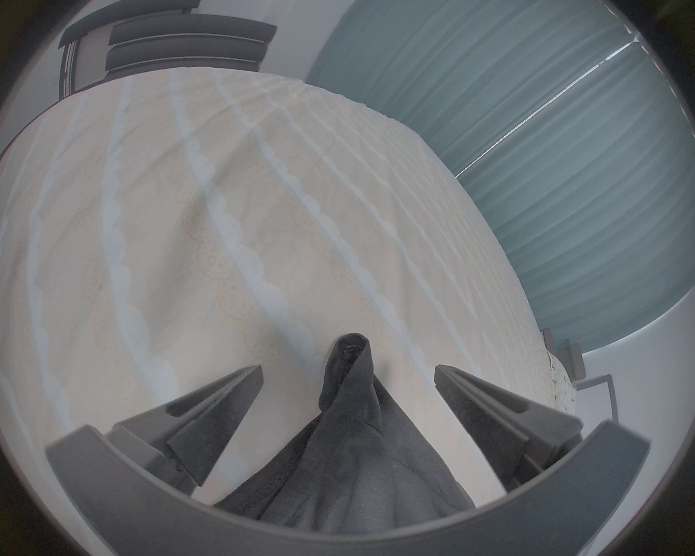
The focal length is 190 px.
Query: From where this photo was taken, how far away is the point at (x=267, y=144)?
(1) 107 millimeters
(2) 253 millimeters
(3) 165 millimeters
(4) 70 millimeters
Result: 3
Query: Using depth, how far is the point at (x=182, y=361) from the point at (x=454, y=402)?
(1) 131 millimeters
(2) 72 millimeters
(3) 240 millimeters
Result: 1
Query: The point at (x=454, y=402) closer than the point at (x=283, y=163)?
(1) Yes
(2) No
Result: 1
Query: As seen in the photo, which lies farther from the camera: the point at (x=182, y=361) or the point at (x=312, y=260)?
(1) the point at (x=312, y=260)
(2) the point at (x=182, y=361)
Result: 1
Query: what depth is the point at (x=399, y=328) at
(1) 38 millimeters
(2) 78 millimeters
(3) 324 millimeters
(4) 159 millimeters
Result: 4
Query: At what distance from the camera does the point at (x=387, y=327) appear?
(1) 221 millimeters
(2) 322 millimeters
(3) 469 millimeters
(4) 151 millimeters
Result: 4
Query: How far apart are the point at (x=283, y=163) and the point at (x=399, y=328) in real space, point to point?
(1) 322 millimeters
(2) 195 millimeters
Result: 2
